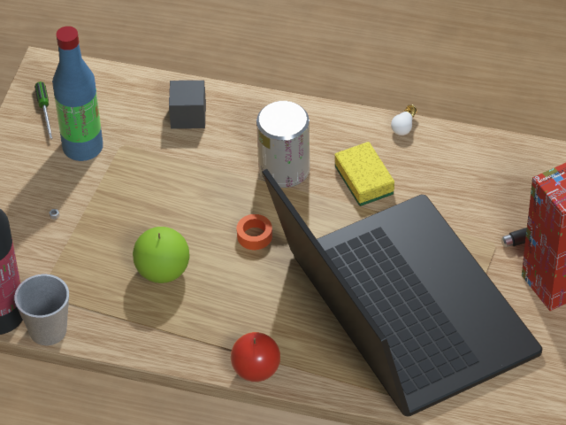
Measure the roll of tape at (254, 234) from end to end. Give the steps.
Real size ≈ 5.2 cm
Edge pixels: (254, 214), (254, 249)
Size in pixels = 249 − 214 = 35 px
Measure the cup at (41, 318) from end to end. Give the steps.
Real size ≈ 9.5 cm
Edge pixels: (41, 274), (41, 344)
Size in pixels = 344 − 274 = 70 px
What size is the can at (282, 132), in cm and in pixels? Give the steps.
Real size ≈ 12.5 cm
Edge pixels: (282, 101), (284, 187)
Size in pixels = √((284 − 282)² + (187 − 101)²) = 86 px
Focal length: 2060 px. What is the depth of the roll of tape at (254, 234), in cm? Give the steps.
Depth = focal length × real size ÷ size in pixels = 2060 × 5.2 ÷ 35 = 306.1 cm
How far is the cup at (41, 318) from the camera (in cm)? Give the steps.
Depth = focal length × real size ÷ size in pixels = 2060 × 9.5 ÷ 70 = 279.6 cm
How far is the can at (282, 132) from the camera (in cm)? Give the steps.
Depth = focal length × real size ÷ size in pixels = 2060 × 12.5 ÷ 86 = 299.4 cm
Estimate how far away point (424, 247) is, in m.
2.863
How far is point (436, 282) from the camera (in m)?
2.823
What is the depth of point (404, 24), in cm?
434.0
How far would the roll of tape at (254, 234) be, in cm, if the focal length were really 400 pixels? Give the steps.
Depth = focal length × real size ÷ size in pixels = 400 × 5.2 ÷ 35 = 59.4 cm
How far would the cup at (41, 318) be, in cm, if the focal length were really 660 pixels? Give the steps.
Depth = focal length × real size ÷ size in pixels = 660 × 9.5 ÷ 70 = 89.6 cm
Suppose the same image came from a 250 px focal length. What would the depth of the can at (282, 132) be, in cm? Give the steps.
Depth = focal length × real size ÷ size in pixels = 250 × 12.5 ÷ 86 = 36.3 cm
